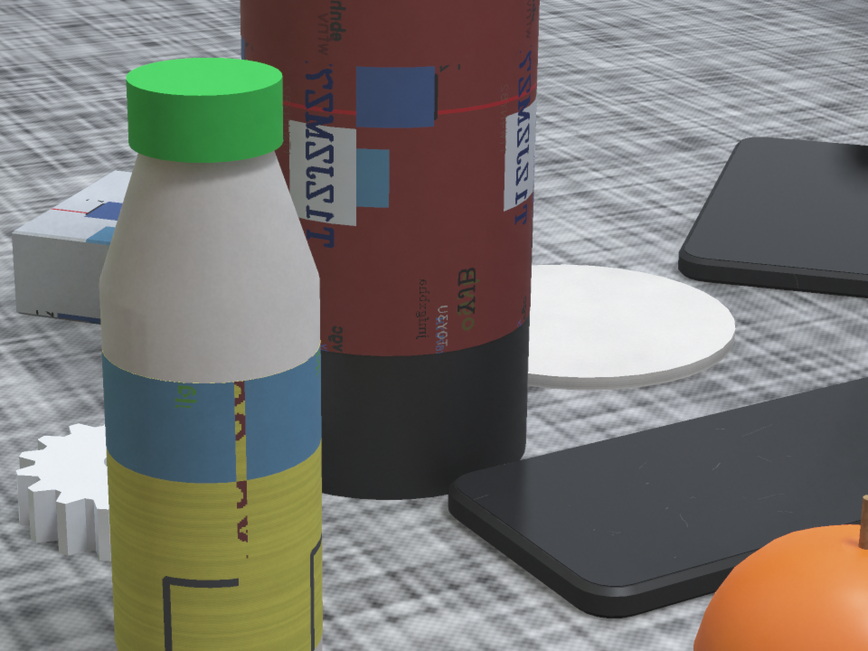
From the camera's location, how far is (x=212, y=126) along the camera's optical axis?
0.398m

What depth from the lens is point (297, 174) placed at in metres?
0.526

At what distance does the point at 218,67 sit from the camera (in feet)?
1.367

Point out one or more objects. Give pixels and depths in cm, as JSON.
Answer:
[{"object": "coaster", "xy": [620, 328], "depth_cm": 65.7}]

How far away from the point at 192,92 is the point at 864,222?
0.400 m

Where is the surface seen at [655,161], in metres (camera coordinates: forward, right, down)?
(0.845, 0.088, -0.065)

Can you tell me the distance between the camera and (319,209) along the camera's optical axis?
526mm

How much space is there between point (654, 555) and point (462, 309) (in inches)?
3.18

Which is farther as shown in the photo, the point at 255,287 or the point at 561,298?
the point at 561,298

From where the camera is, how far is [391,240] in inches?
20.65

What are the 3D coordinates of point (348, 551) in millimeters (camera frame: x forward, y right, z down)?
(522, -21, 56)

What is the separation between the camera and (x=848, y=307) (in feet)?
2.261

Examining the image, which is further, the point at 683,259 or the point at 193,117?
the point at 683,259

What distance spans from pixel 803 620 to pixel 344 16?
0.195 m

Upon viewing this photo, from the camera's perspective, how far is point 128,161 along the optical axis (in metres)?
0.836

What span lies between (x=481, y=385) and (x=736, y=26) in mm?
570

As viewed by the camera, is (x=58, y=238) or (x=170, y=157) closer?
(x=170, y=157)

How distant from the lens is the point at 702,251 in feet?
2.345
